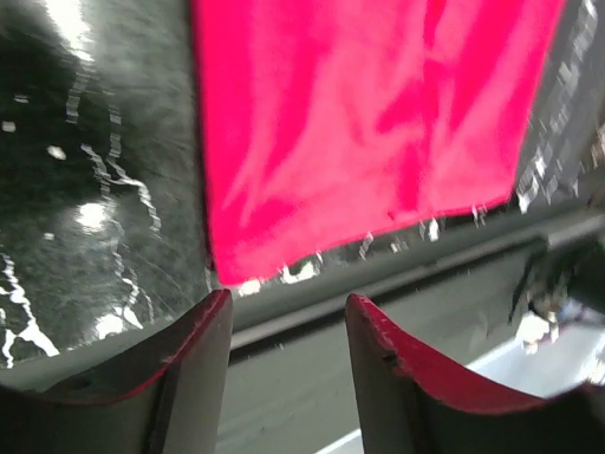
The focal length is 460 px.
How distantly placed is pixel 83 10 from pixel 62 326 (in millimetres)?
114

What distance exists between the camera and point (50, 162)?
148mm

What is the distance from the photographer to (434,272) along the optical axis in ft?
1.068

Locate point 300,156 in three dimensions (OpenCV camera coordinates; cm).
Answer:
(-0.1, -3.0, 19.7)

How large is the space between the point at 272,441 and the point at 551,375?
49.3 centimetres

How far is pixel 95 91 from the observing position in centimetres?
14.7

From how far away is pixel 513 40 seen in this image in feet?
0.806

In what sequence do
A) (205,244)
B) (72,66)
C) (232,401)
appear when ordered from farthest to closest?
(232,401) > (205,244) > (72,66)

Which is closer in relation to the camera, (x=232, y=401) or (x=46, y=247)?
(x=46, y=247)

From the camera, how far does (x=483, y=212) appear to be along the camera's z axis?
1.071ft

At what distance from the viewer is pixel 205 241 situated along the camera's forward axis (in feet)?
0.649

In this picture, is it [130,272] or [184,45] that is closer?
[184,45]

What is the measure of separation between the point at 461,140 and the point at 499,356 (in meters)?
0.311

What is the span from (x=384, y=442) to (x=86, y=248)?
127 mm

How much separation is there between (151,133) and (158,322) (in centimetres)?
8.5

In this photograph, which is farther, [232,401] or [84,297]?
[232,401]

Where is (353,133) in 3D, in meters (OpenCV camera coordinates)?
(0.023, -0.042, 0.208)

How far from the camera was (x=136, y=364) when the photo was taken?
8.5cm

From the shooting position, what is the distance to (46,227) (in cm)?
15.6

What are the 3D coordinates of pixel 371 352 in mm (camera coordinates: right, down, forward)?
(16, 30, 108)

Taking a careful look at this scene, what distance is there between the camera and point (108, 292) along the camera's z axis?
18.1cm

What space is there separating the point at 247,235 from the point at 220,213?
0.053 feet

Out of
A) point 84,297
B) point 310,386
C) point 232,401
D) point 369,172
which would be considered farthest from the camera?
point 310,386
